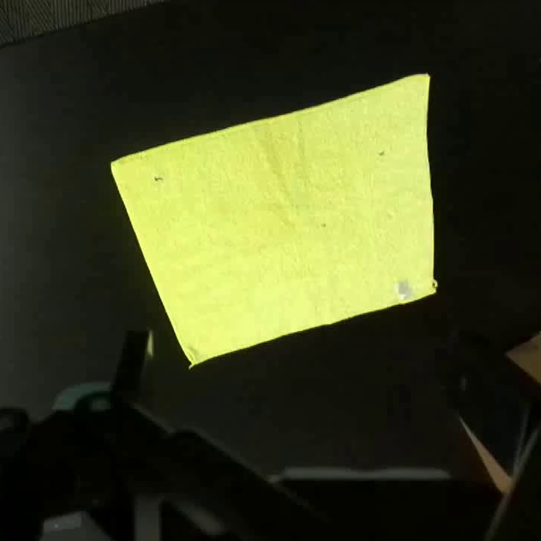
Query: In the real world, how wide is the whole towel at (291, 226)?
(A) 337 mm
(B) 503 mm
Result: A
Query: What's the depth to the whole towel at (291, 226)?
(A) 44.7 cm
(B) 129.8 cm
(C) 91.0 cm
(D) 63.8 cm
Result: D
